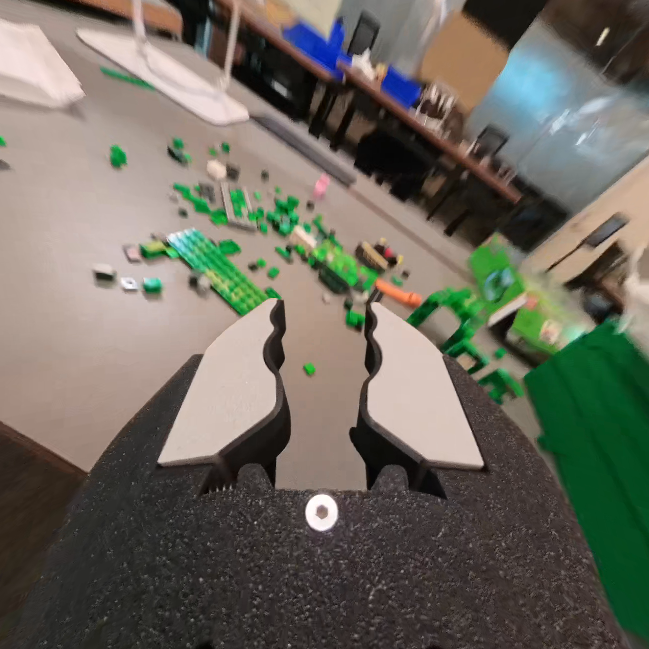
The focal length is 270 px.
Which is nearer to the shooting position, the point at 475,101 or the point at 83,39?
the point at 83,39

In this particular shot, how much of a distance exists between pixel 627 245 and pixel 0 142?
4781 millimetres

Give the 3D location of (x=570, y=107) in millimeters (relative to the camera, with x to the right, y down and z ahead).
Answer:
(2452, -2159, 2715)

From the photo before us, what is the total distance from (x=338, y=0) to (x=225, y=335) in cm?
57.6

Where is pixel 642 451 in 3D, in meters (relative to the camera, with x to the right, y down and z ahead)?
(0.289, 0.116, 0.248)

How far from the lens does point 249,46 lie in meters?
1.551

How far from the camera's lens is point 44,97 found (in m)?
0.262

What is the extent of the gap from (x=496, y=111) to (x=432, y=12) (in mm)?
1130

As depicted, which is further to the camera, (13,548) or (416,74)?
(416,74)

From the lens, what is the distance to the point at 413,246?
544 millimetres

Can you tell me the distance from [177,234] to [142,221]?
0.107 feet

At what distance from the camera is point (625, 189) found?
2.882 metres

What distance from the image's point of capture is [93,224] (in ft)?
0.697

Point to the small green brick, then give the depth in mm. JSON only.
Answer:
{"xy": [309, 368], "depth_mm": 222}

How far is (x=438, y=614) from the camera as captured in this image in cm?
3.9

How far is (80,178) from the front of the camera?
0.770 feet

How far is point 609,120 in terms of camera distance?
8.775 ft

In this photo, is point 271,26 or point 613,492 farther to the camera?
point 271,26
